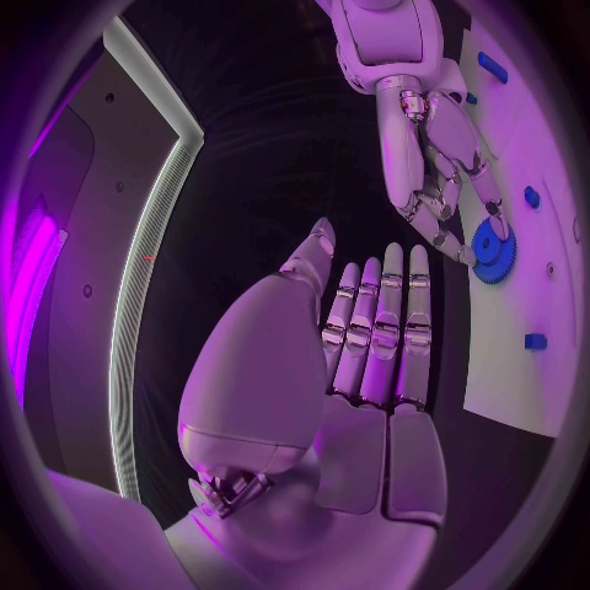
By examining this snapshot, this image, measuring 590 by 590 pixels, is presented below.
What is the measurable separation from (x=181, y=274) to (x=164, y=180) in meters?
0.780

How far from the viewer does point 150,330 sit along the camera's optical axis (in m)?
0.934

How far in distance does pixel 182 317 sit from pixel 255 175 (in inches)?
31.53

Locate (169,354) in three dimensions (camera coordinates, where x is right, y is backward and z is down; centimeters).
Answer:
(-80.1, -83.3, 29.3)

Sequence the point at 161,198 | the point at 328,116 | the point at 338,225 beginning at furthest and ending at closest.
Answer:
the point at 161,198 > the point at 328,116 > the point at 338,225

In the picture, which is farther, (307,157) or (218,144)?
(218,144)

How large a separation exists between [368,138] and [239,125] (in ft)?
3.545

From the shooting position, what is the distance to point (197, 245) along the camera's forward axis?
91.3 centimetres

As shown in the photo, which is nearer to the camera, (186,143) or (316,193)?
(316,193)

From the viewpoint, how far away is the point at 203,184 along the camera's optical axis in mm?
1046

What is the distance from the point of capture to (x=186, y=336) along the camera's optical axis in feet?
2.652

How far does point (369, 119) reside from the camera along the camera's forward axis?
0.741 m

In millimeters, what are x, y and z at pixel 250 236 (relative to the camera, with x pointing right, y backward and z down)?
(-236, -790, -235)

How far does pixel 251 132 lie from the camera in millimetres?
1013

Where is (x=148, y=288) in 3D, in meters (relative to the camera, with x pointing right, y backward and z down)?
(-1.218, -1.034, -0.050)

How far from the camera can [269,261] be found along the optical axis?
72.5 centimetres

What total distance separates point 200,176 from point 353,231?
4.097 feet

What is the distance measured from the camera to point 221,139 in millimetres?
1134

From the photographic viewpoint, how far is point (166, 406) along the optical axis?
0.777 m

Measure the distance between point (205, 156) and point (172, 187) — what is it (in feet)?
1.192

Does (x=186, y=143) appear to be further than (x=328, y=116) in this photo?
Yes

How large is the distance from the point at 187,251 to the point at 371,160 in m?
1.160

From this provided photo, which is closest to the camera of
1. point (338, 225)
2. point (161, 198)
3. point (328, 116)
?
point (338, 225)
